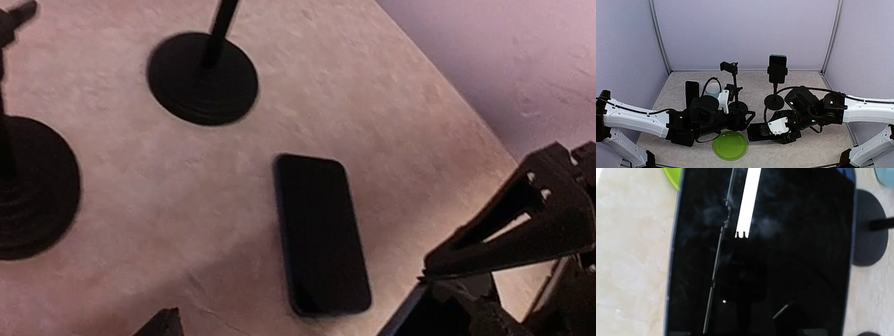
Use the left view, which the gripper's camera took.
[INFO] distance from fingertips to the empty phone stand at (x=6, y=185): 25.8 cm.
